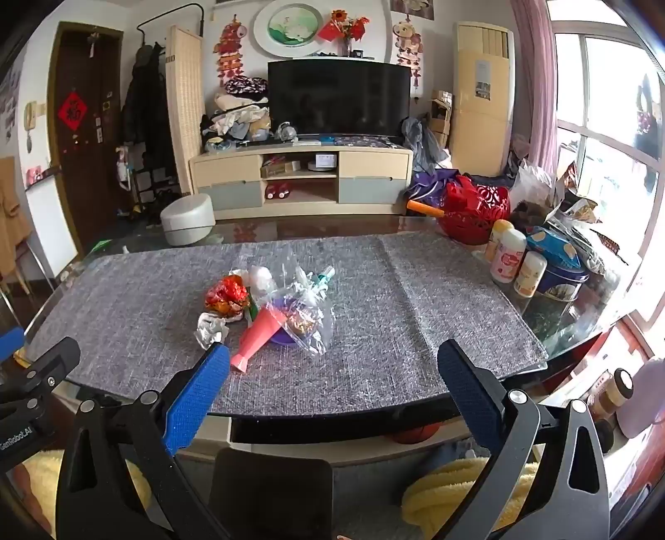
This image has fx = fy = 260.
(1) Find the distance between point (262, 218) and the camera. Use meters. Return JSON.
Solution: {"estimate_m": 1.70}
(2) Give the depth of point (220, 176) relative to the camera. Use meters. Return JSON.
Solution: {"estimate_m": 1.50}
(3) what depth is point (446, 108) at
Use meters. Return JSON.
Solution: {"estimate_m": 1.48}
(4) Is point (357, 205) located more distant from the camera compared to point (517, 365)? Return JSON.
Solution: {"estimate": true}
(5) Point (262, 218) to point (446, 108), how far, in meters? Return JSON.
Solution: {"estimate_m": 1.60}
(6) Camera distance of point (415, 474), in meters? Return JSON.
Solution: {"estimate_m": 0.45}
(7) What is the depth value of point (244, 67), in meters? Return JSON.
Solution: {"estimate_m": 1.47}
